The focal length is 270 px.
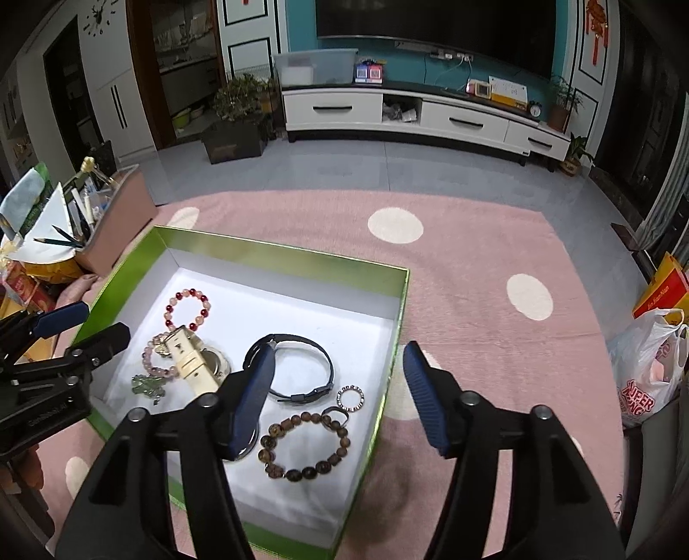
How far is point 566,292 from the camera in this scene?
26.0cm

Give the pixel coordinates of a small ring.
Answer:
(349,398)

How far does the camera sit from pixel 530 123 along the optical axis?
1191mm

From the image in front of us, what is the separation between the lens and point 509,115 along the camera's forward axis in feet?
3.937

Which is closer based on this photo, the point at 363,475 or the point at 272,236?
the point at 363,475

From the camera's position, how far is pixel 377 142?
61.44 inches

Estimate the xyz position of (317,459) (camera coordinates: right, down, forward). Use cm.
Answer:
(-1.8, 13.8, 16.8)

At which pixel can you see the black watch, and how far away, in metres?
(297, 337), 0.223 metres

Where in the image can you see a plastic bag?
[646,365]

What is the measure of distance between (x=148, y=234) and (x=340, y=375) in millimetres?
253

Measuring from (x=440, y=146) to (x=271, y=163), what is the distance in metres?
1.099

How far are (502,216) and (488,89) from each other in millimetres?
1718

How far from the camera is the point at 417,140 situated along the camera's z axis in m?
1.511

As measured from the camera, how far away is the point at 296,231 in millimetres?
336

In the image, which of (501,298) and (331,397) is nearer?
(331,397)

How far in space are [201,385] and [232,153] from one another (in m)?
1.666

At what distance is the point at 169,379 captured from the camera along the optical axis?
207mm

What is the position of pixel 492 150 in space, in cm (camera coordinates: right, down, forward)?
(105.0, -88.9, 145.7)

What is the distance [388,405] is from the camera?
7.83 inches

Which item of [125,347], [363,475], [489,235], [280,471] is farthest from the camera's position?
[489,235]
